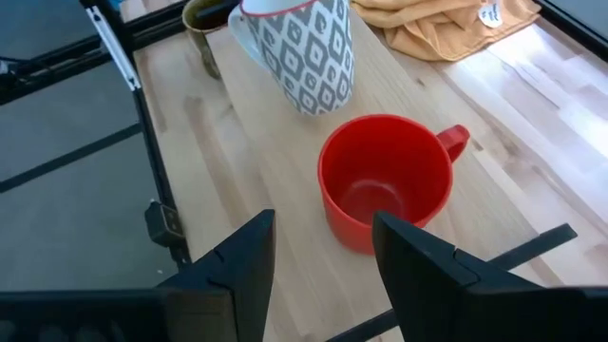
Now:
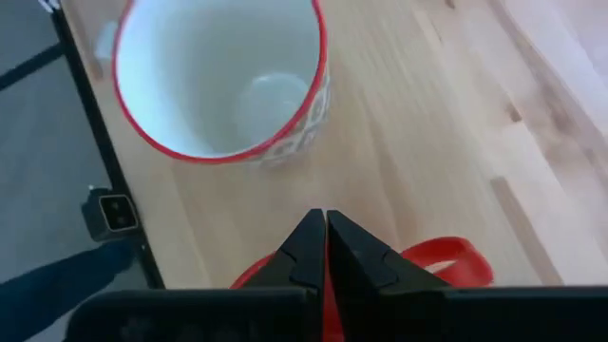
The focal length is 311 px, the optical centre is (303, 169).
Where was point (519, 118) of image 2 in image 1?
[481, 148]
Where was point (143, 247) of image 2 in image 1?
[185, 261]
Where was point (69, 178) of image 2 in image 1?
[59, 270]
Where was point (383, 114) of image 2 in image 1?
hidden
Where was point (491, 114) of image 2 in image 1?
hidden
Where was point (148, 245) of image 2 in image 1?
[189, 256]
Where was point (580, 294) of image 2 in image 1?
on the gripper
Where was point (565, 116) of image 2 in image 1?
[513, 146]
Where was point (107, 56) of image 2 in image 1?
[173, 115]
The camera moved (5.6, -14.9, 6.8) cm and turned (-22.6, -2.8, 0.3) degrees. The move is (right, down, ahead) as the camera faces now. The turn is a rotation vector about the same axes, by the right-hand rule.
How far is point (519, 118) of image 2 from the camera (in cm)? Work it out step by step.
In image 1: (481, 148)
Lens distortion: small
Corrected for the turn = (481, 148) rotated by (22.6, 2.8, -0.3) degrees = (524, 10)
Parallax in y = 10 − 118 = -108 px
Pixels from centre = 10 − 169 = -159 px
Depth = (focal length × move down − pixels from centre × move ahead) / parallax = (311 × (-14.9) − (-159) × 6.8) / (-108) = (-4633.9 − (-1081.2)) / (-108) = -3552.7 / (-108) = 32.9 cm
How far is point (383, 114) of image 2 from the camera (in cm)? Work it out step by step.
In image 1: hidden, so can't triangulate
Depth by eye ≈ 35.2 cm
